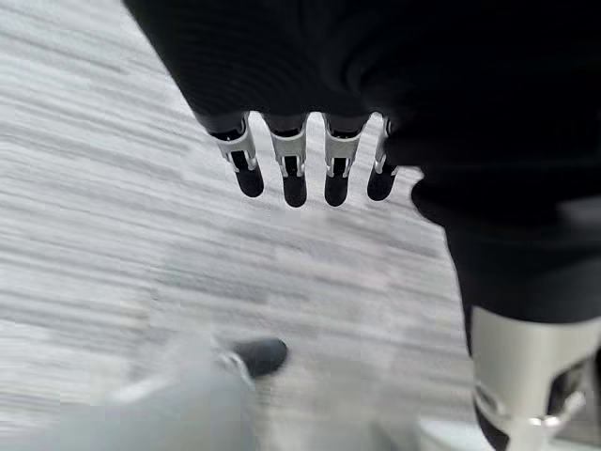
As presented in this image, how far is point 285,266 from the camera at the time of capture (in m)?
0.600

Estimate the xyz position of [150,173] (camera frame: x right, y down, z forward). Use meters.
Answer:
(-0.308, -0.136, 0.582)

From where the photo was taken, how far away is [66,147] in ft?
1.824

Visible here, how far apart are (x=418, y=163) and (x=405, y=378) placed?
2.133ft

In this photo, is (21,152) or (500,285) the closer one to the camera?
(500,285)

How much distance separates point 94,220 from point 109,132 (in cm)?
18.0

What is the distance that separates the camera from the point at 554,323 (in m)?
0.061

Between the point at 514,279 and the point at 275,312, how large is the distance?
1.774ft

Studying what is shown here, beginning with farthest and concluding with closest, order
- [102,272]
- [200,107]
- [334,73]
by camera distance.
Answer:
[102,272], [200,107], [334,73]

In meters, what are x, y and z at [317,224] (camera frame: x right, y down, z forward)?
(0.023, -0.040, 0.637)

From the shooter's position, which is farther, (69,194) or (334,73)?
(69,194)

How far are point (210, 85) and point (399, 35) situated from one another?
48mm

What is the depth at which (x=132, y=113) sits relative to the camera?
60.0 centimetres

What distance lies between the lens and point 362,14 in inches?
1.98

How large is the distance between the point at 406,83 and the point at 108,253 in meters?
0.613

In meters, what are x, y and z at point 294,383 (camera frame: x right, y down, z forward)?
(-0.024, 0.267, 0.557)

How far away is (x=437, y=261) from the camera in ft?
2.300

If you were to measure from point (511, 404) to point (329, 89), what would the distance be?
0.294 ft

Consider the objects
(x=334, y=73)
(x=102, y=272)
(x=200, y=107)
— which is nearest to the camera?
(x=334, y=73)

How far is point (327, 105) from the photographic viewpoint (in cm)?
8.2

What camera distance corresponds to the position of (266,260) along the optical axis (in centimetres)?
59.4

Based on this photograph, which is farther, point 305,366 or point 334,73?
point 305,366

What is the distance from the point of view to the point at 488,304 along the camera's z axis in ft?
0.229
